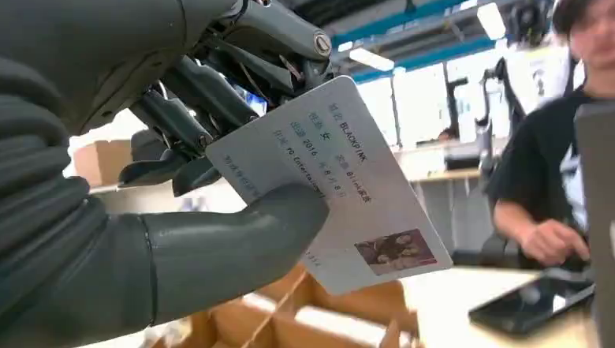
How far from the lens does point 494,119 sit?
1806mm

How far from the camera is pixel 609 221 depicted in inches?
9.91

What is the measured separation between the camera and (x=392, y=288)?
24.8cm

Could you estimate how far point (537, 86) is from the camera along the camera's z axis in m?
1.520

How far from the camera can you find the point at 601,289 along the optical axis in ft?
0.899

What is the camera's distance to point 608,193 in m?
0.245

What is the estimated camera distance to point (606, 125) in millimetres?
232

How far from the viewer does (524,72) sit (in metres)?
1.550

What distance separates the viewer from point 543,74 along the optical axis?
1.510m
